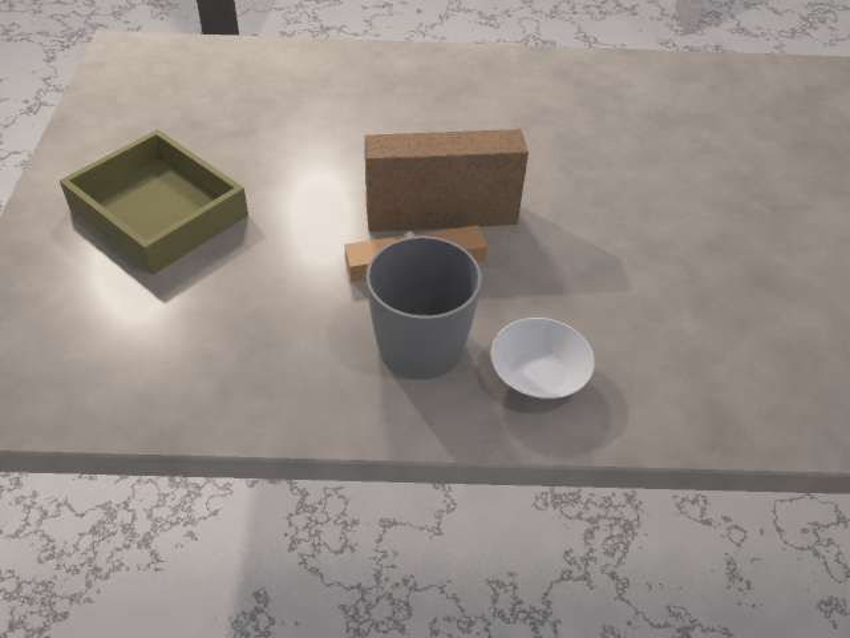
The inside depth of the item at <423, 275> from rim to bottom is 0.083 meters.
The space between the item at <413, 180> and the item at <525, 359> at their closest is 0.144 meters.
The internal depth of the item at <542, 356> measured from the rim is 0.020 meters.
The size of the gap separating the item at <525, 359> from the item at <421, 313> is 0.021 meters.
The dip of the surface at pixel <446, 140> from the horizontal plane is 0 deg.
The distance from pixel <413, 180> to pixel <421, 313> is 0.126 meters.
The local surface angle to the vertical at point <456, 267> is 4 deg.
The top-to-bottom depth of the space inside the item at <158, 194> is 0.028 meters.
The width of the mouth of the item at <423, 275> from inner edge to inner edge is 0.085 meters.
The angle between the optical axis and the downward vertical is 42 deg.
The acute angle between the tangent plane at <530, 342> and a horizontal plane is 45 deg.
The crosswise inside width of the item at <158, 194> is 0.101 meters.
